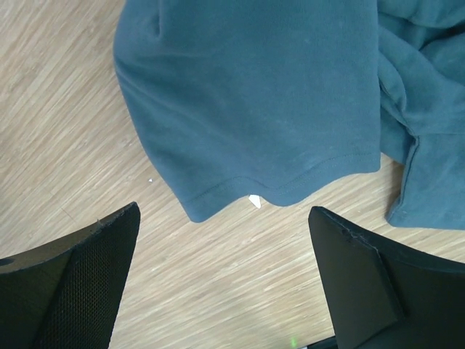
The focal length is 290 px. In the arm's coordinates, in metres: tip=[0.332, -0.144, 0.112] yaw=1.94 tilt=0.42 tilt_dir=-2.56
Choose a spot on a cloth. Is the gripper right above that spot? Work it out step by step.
Cloth: at (254, 97)
Spot straight below the gripper: (237, 154)
Gap right in the picture ≈ 0.012 m
Gap up in the picture ≈ 0.045 m
Picture right, in the arm's axes = (cos(yaw), sin(yaw)) = (cos(1.94), sin(1.94)) = (-0.361, 0.933)
Picture up, in the arm's axes = (-sin(yaw), cos(yaw)) = (-0.933, -0.361)
Move = gap right × picture right + gap up × picture up = 0.012 × (-0.361, 0.933) + 0.045 × (-0.933, -0.361) = (-0.046, -0.005) m
Target = tip + move = (0.332, -0.144) + (-0.046, -0.005) = (0.286, -0.149) m
Distance to move = √((-0.046)² + (-0.005)²) = 0.046 m
Lined up (within 0.02 m)? 0.046 ≥ 0.02, so no
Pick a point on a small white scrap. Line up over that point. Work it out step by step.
Small white scrap: at (254, 199)
Spot straight below the gripper: (237, 154)
Gap right in the picture ≈ 0.016 m
Gap up in the picture ≈ -0.056 m
Picture right, in the arm's axes = (cos(yaw), sin(yaw)) = (cos(1.94), sin(1.94)) = (-0.361, 0.933)
Picture up, in the arm's axes = (-sin(yaw), cos(yaw)) = (-0.933, -0.361)
Move = gap right × picture right + gap up × picture up = 0.016 × (-0.361, 0.933) + (-0.056) × (-0.933, -0.361) = (0.046, 0.035) m
Target = tip + move = (0.332, -0.144) + (0.046, 0.035) = (0.378, -0.109) m
Distance to move = √(0.046² + 0.035²) = 0.058 m
Lined up before moving (within 0.02 m)? 0.058 ≥ 0.02, so no
